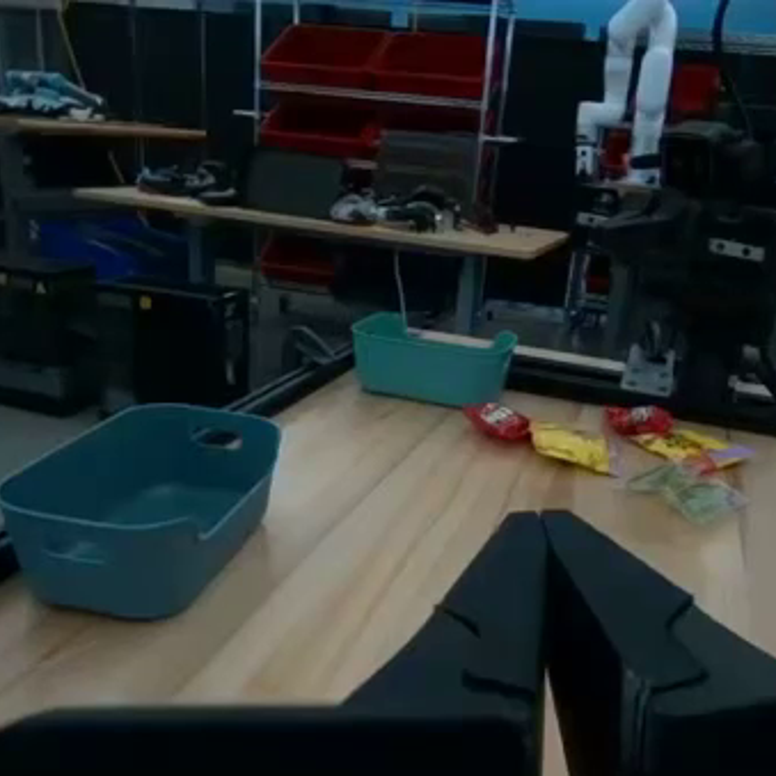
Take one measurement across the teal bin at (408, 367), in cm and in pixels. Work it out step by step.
Physical size ≈ 14.2 cm
Edge pixels: (356, 349), (503, 373)
Size in the image = √((503 - 356)² + (373 - 349)²) = 149 px
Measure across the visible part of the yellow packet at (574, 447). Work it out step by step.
Physical size ≈ 6.8 cm
Edge pixels: (531, 437), (611, 457)
Size in the image = √((611 - 531)² + (457 - 437)²) = 82 px
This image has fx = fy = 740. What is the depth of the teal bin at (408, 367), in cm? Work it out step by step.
Depth = focal length × physical size / size in the image = 740 × 14.2 / 149 = 70.5 cm
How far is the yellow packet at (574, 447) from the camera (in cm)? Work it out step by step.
Depth = focal length × physical size / size in the image = 740 × 6.8 / 82 = 61.4 cm
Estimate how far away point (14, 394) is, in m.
2.68
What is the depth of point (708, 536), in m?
0.51
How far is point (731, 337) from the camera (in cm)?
70.9
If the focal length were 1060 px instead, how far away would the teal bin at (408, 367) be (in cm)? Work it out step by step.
Depth = focal length × physical size / size in the image = 1060 × 14.2 / 149 = 101.0 cm
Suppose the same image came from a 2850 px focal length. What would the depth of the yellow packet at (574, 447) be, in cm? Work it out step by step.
Depth = focal length × physical size / size in the image = 2850 × 6.8 / 82 = 236.3 cm
